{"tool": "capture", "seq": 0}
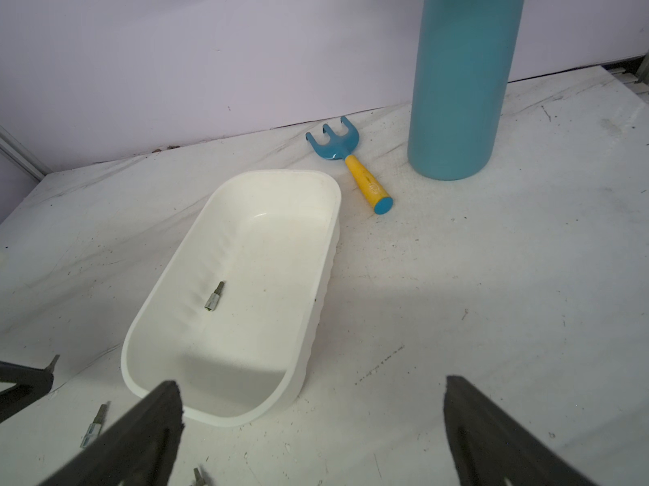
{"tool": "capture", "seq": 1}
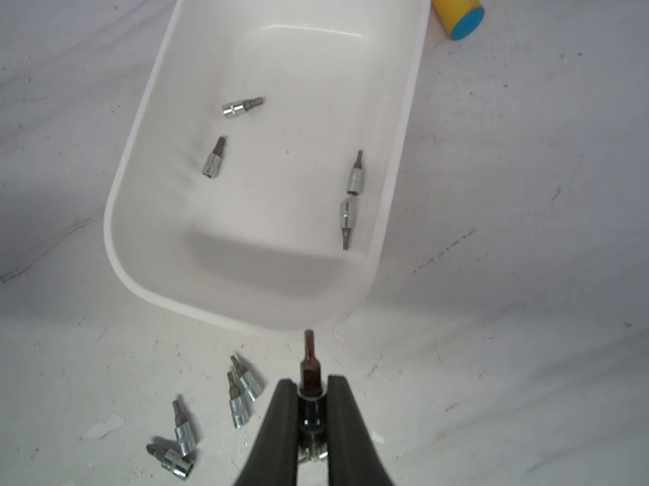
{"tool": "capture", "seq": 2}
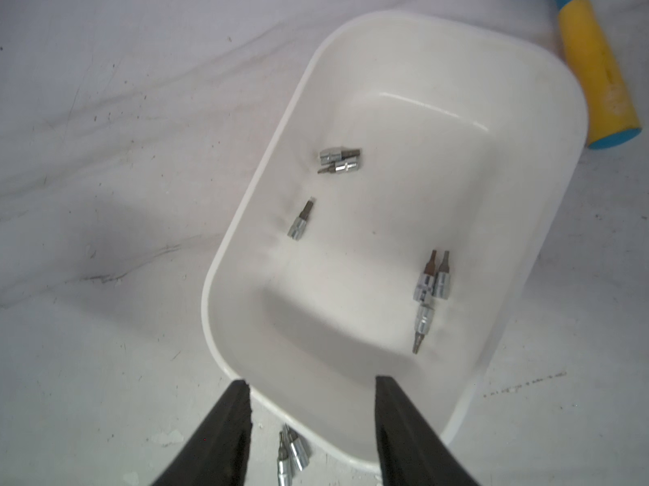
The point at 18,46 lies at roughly 0.342 metres from the camera.
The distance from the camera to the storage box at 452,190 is 0.219 metres.
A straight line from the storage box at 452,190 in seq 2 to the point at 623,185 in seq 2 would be 0.110 metres long.
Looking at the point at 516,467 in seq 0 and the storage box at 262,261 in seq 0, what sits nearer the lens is the point at 516,467 in seq 0.
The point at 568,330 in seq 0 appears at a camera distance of 0.236 metres.
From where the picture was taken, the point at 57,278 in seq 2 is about 0.281 metres away.
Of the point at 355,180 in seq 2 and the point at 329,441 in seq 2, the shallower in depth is the point at 329,441 in seq 2.
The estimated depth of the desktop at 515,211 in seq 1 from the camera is 0.209 metres.
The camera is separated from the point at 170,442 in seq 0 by 0.087 metres.
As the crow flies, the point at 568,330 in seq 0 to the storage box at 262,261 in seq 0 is 0.297 metres.
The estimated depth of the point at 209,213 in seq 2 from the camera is 0.258 metres.
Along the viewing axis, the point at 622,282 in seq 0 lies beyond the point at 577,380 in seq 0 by 0.033 metres.
